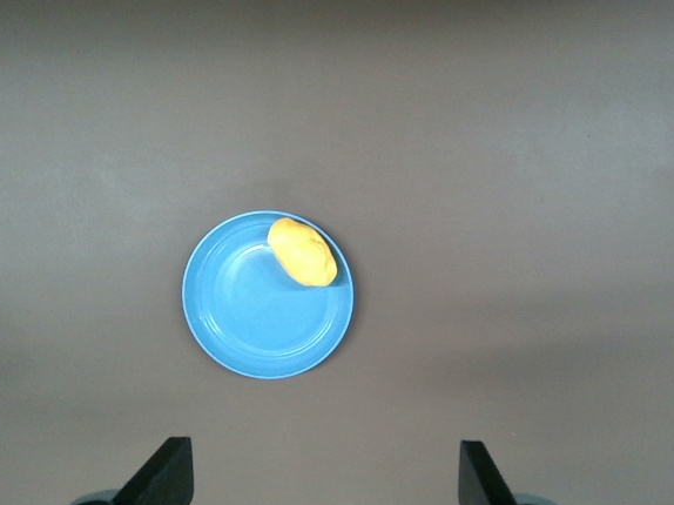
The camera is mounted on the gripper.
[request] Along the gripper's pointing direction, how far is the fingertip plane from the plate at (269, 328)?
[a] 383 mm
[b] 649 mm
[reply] a
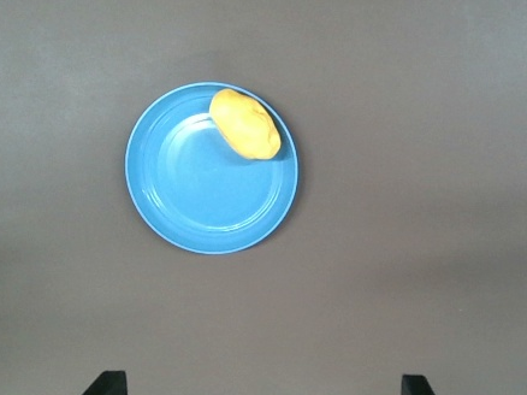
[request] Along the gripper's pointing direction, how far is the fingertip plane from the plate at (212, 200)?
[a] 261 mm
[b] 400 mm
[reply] b
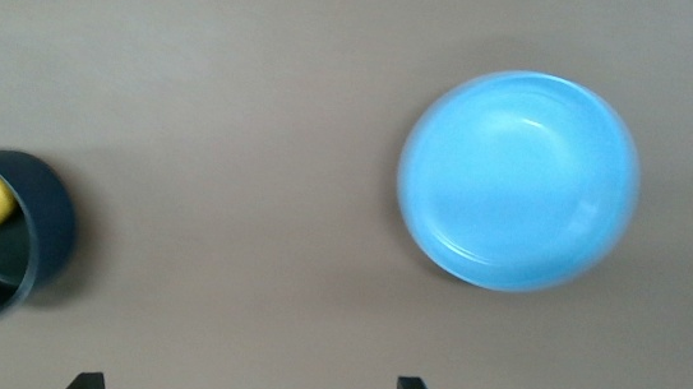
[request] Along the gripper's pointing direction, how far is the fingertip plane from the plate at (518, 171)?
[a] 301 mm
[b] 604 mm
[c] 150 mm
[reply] a
